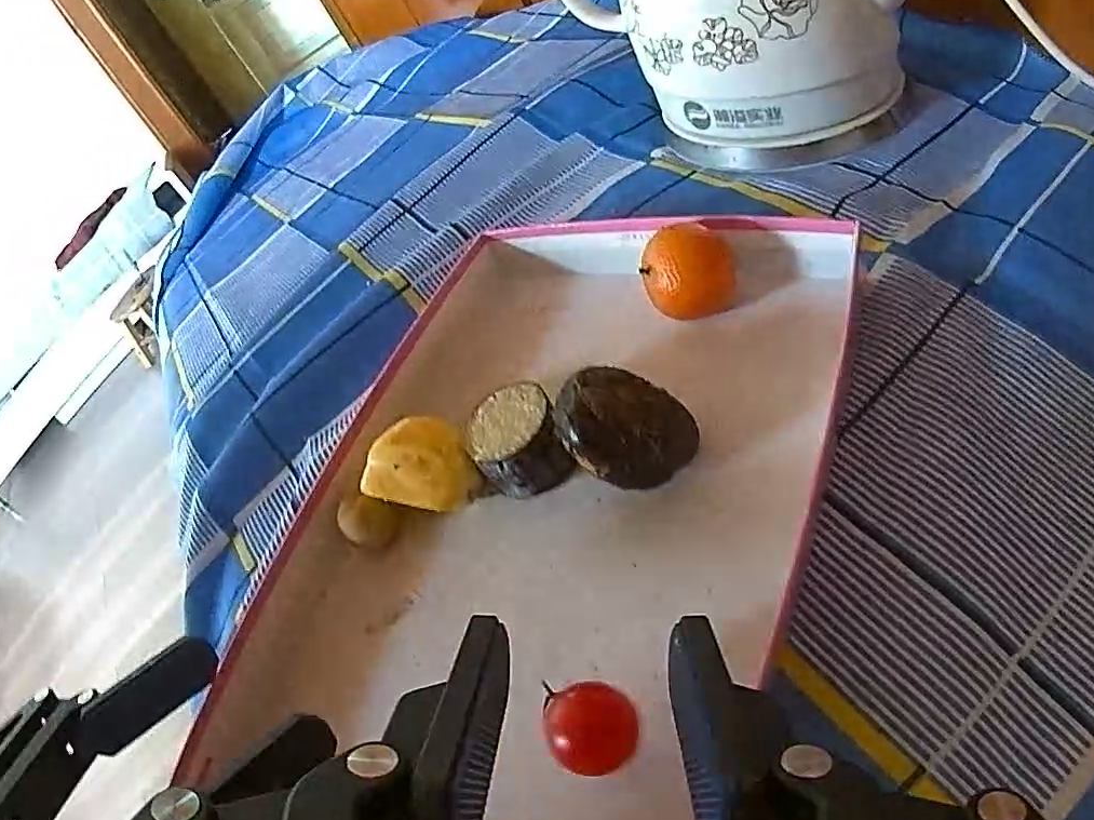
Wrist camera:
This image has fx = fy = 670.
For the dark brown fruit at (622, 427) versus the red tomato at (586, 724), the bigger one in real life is the dark brown fruit.
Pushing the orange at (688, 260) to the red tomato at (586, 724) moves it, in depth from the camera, closer
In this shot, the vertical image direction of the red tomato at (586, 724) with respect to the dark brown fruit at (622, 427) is down.
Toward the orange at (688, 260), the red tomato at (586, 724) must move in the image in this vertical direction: up.
